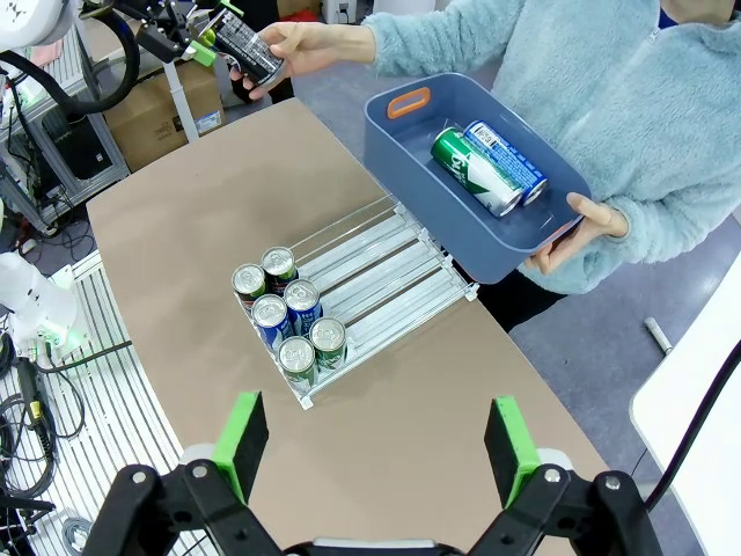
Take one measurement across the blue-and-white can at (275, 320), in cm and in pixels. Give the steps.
True size ≈ 4.6 cm
Opposite edges: (258, 328), (287, 316)
Size in pixels = sqrt((287 - 258)^2 + (328 - 316)^2) = 31 px
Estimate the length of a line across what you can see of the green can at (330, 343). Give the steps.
True size ≈ 4.5 cm
Opposite edges: (313, 345), (346, 342)
Size in pixels = sqrt((346 - 313)^2 + (345 - 342)^2) = 33 px
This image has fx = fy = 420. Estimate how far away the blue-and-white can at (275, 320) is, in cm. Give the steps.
Distance from the camera = focal length * true size / size in pixels = 420 * 4.6 / 31 = 62.3 cm
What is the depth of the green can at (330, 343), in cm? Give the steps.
Distance from the camera = focal length * true size / size in pixels = 420 * 4.5 / 33 = 57.3 cm
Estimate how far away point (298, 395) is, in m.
0.661
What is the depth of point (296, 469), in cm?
62.4
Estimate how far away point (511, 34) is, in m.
0.585
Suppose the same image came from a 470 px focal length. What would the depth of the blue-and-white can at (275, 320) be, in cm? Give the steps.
Distance from the camera = focal length * true size / size in pixels = 470 * 4.6 / 31 = 69.7 cm
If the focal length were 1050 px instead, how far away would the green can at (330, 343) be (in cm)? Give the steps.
Distance from the camera = focal length * true size / size in pixels = 1050 * 4.5 / 33 = 143.2 cm
